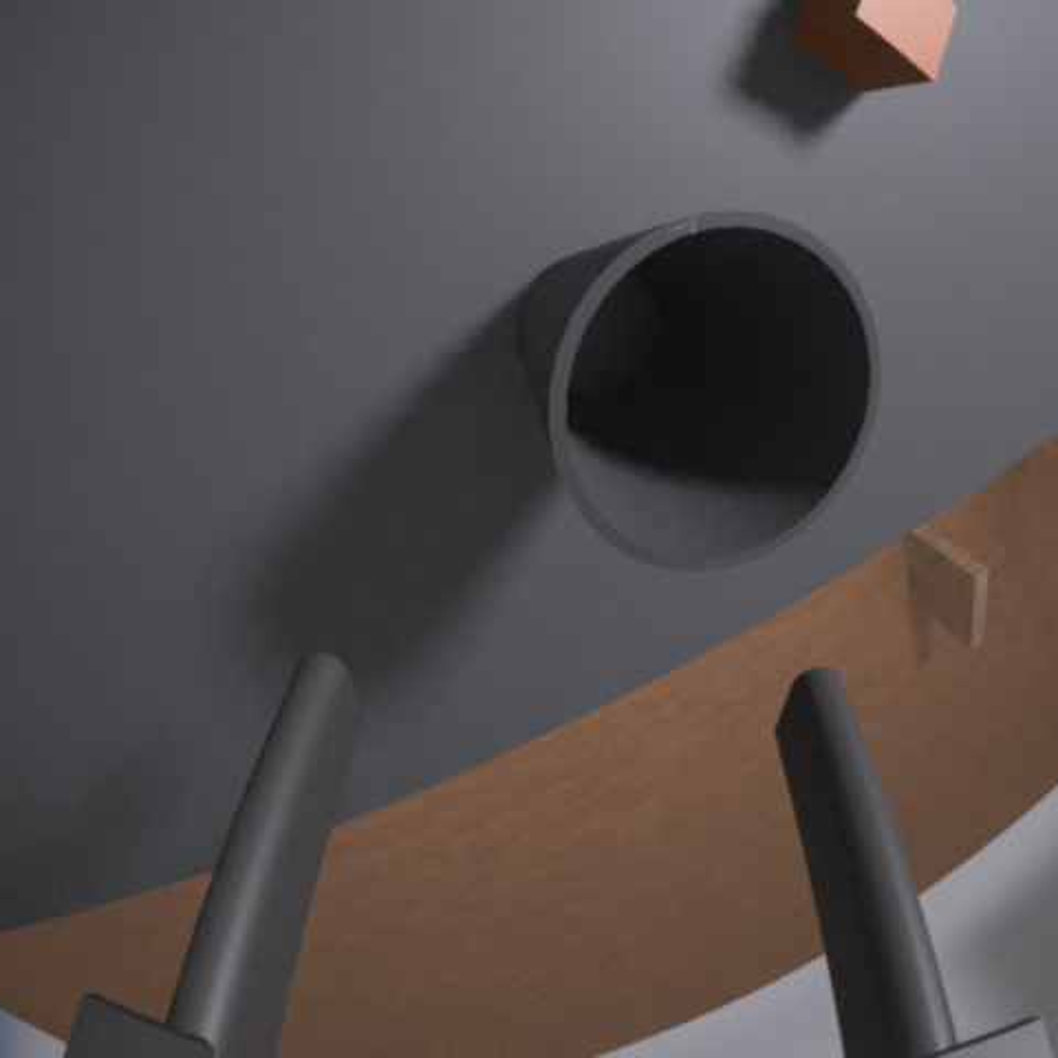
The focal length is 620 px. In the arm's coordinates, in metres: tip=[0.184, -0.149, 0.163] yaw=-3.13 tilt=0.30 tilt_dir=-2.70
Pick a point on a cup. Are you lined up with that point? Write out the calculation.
Cup: pixel (702, 384)
Spot straight below the gripper: (482, 469)
Gap right in the picture ≈ 0.061 m
Gap up in the picture ≈ 0.037 m
Picture right, in the arm's axes = (cos(yaw), sin(yaw)) = (cos(-3.13), sin(-3.13)) = (-1.000, -0.012)
Picture up, in the arm's axes = (-sin(yaw), cos(yaw)) = (0.012, -1.000)
Move = gap right × picture right + gap up × picture up = 0.061 × (-1.000, -0.012) + 0.037 × (0.012, -1.000) = (-0.061, -0.038) m
New position = tip + move = (0.184, -0.149) + (-0.061, -0.038) = (0.123, -0.187) m
Distance to move = √((-0.061)² + (-0.038)²) = 0.072 m
Lined up (within 0.02 m)? 0.072 ≥ 0.02, so no
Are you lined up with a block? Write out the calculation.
Block: pixel (878, 38)
Spot straight below the gripper: (482, 469)
Gap right in the picture ≈ 0.122 m
Gap up in the picture ≈ 0.162 m
Picture right, in the arm's axes = (cos(yaw), sin(yaw)) = (cos(-3.13), sin(-3.13)) = (-1.000, -0.012)
Picture up, in the arm's axes = (-sin(yaw), cos(yaw)) = (0.012, -1.000)
Move = gap right × picture right + gap up × picture up = 0.122 × (-1.000, -0.012) + 0.162 × (0.012, -1.000) = (-0.120, -0.163) m
New position = tip + move = (0.184, -0.149) + (-0.120, -0.163) = (0.064, -0.312) m
Distance to move = √((-0.120)² + (-0.163)²) = 0.202 m
Lined up (within 0.02 m)? 0.202 ≥ 0.02, so no
